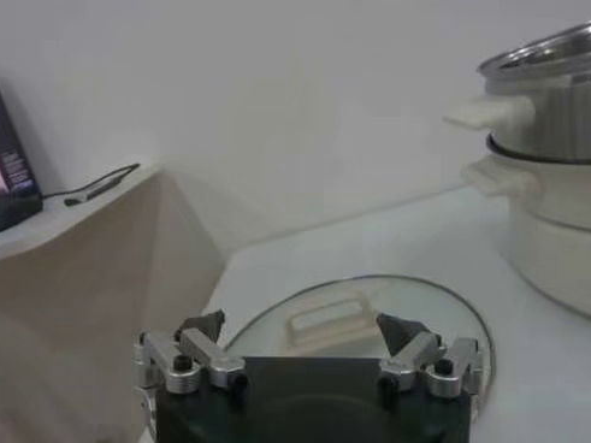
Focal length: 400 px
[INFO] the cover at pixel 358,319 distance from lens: 39 centimeters.
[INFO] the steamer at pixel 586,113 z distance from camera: 27 centimeters.
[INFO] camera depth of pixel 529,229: 37 centimeters.
